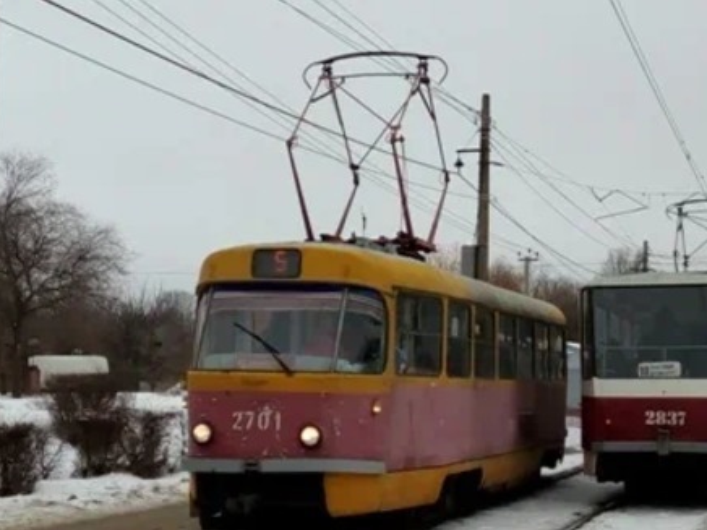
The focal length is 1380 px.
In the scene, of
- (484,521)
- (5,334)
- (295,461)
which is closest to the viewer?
(295,461)

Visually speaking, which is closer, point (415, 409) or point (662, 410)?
point (415, 409)

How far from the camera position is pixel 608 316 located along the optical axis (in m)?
18.2

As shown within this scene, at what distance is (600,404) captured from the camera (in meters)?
17.9

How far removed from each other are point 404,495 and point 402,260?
2420mm

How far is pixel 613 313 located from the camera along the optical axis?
18.2 m

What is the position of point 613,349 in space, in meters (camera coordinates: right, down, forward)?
(3.43, 1.11, 18.06)

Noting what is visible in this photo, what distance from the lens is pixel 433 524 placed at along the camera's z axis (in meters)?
15.4

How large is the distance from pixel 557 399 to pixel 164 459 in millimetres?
6187

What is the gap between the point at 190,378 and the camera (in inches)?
528

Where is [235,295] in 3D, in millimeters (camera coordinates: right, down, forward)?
(-1167, 309, 13713)

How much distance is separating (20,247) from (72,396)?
55028 millimetres

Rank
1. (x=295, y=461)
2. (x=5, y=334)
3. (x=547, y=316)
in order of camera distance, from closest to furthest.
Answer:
(x=295, y=461), (x=547, y=316), (x=5, y=334)

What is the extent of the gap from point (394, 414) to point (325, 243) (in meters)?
1.84

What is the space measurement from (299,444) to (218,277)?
6.52ft

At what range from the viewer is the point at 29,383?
215 ft

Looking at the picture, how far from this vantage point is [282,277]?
1354 centimetres

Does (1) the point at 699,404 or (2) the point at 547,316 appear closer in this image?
(1) the point at 699,404

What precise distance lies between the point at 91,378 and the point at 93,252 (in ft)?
181

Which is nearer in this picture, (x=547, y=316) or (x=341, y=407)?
(x=341, y=407)

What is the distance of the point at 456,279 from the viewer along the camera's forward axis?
15774 mm

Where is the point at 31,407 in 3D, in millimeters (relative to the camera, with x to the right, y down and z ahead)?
(-6252, 2778, 26860)

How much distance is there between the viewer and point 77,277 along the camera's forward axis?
75147 millimetres
